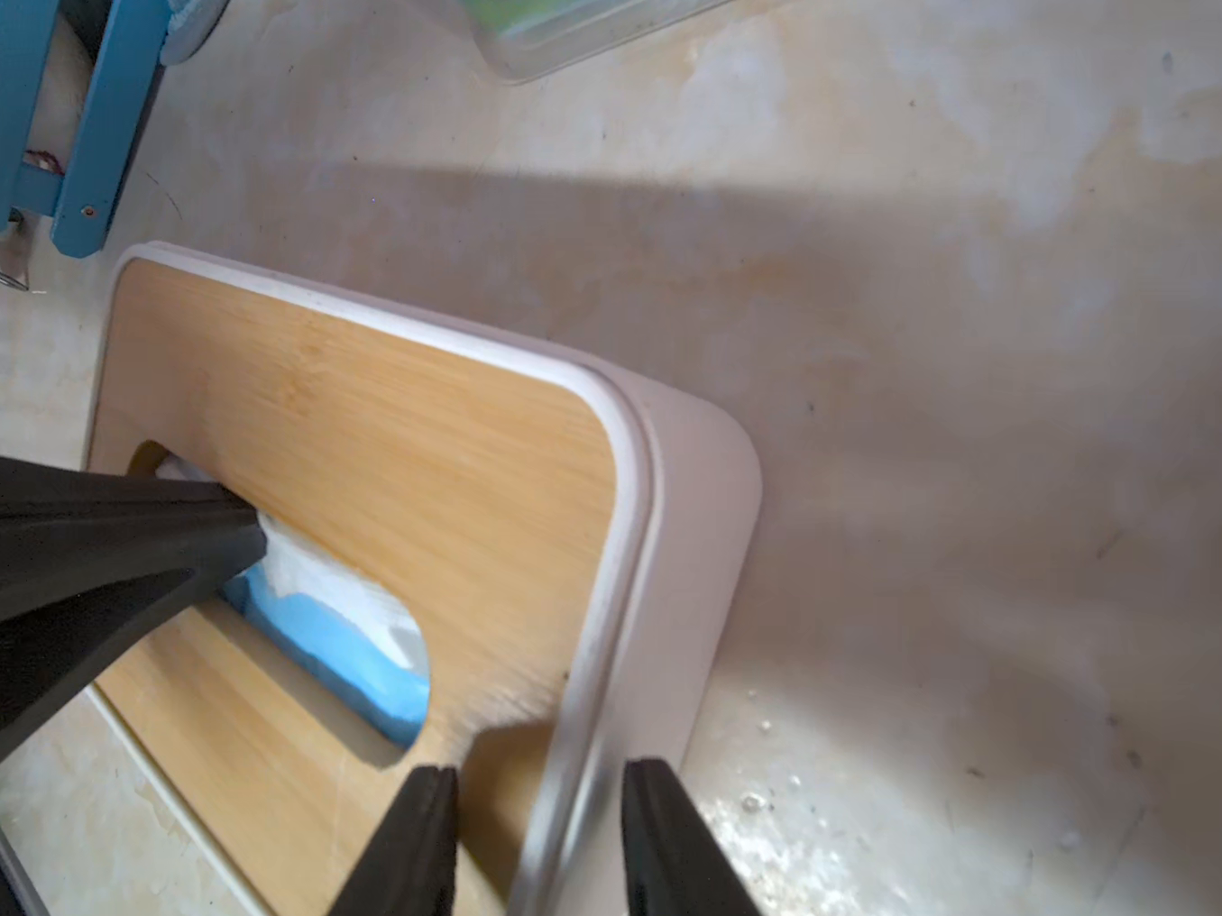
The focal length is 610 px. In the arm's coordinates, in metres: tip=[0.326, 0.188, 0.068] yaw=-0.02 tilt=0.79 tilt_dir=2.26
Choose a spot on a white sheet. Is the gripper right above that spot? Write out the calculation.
White sheet: at (338, 587)
Spot straight below the gripper: (536, 810)
Offset right in the image ~ -0.050 m
Offset up in the image ~ 0.030 m
Image right, in the arm's axes = (cos(yaw), sin(yaw)) = (cos(-0.02), sin(-0.02)) = (1.000, -0.020)
Image up, in the arm's axes = (-sin(yaw), cos(yaw)) = (0.020, 1.000)
Move = offset right * image right + offset up * image up = -0.050 * (1.000, -0.020) + 0.030 * (0.020, 1.000) = (-0.049, 0.031) m
New position = tip + move = (0.326, 0.188) + (-0.049, 0.031) = (0.277, 0.219) m
Length of the move = sqrt((-0.049)**2 + 0.031**2) = 0.058 m
Lined up (within 0.02 m)? 0.058 >= 0.02, so no
